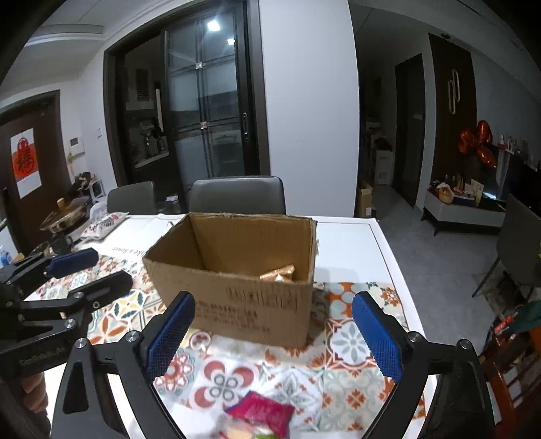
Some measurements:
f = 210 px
As far as I can tell, the point at (x=426, y=191) is 188.6 cm from the camera.
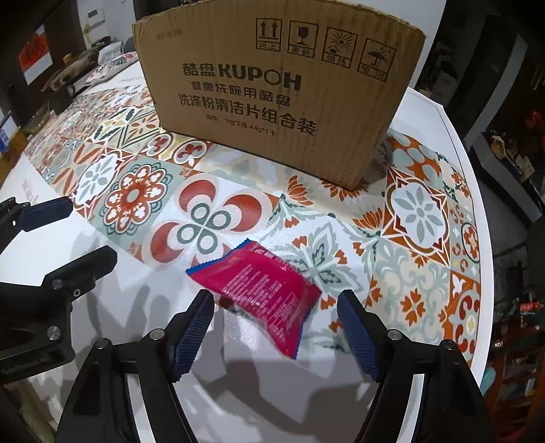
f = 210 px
As far as I can tell, the point at (x=208, y=334) is 12.7 cm from the camera.
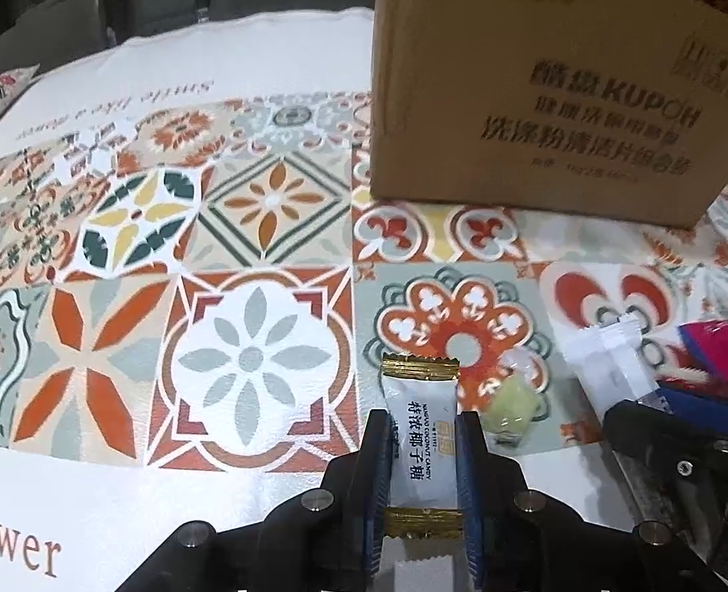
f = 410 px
As far as I can tell, the point at (x=492, y=355) is 17.1 cm from the camera.
